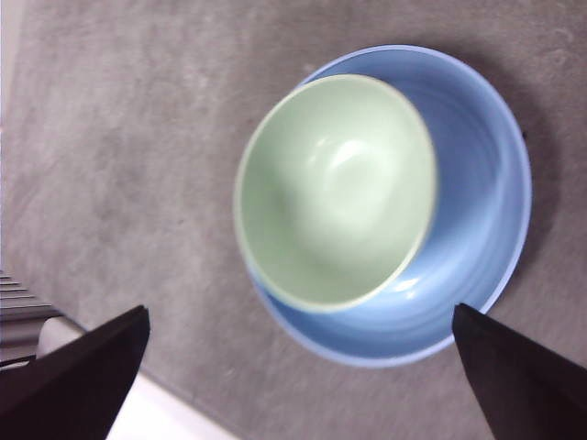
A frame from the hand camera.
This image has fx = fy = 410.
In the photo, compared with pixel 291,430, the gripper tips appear higher.
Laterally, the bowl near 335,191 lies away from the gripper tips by 2.4cm right.
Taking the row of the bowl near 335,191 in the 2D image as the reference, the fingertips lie below it.
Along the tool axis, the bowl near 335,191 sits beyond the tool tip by 18.1cm.
